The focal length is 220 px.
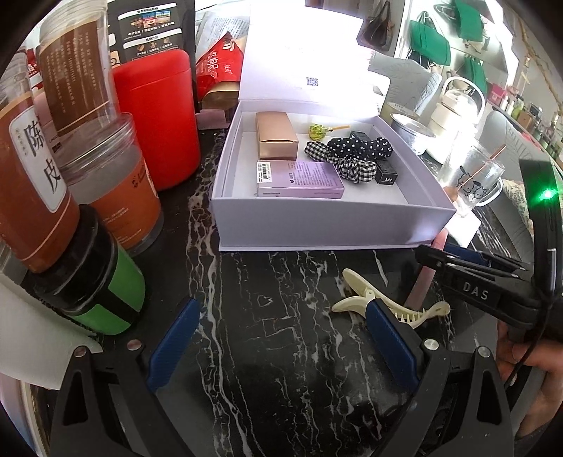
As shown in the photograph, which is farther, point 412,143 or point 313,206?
point 412,143

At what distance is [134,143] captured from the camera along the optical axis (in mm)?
126

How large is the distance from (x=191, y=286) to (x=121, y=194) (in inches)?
3.58

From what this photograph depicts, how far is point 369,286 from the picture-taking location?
0.486 feet

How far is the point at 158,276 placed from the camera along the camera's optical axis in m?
0.160

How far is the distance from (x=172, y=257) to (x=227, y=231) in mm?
60

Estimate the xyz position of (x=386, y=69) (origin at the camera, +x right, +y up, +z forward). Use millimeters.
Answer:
(405, 641, 557)

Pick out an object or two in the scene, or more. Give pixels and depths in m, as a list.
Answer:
- purple flat box (298,179): 0.215 m
- black lipstick case (385,172): 0.241 m
- gold carton (276,135): 0.229 m
- lavender cardboard box (316,225): 0.164 m
- matte red canister (155,120): 0.153 m

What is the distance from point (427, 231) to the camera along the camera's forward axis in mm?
180

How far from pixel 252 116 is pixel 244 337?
0.293 meters

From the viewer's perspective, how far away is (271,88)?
0.879 ft

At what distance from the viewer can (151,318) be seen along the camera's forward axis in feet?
0.452

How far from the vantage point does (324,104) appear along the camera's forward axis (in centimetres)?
27.9

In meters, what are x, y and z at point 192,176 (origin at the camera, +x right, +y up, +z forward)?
(-0.107, 0.074, 0.240)

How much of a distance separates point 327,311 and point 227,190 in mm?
135

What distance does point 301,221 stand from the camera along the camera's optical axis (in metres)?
0.159

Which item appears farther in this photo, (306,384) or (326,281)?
(326,281)

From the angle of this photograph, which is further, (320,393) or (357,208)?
(357,208)
